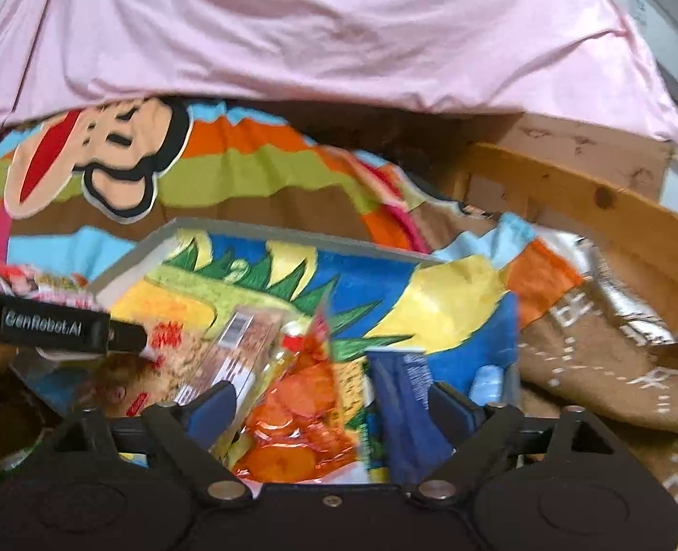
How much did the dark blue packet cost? Can't tell from the photo.
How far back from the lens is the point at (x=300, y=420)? 0.172m
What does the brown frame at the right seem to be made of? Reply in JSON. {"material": "wood"}
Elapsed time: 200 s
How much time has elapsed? 200 seconds have elapsed.
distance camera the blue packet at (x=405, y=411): 0.197m
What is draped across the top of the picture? It is a pink cloth.
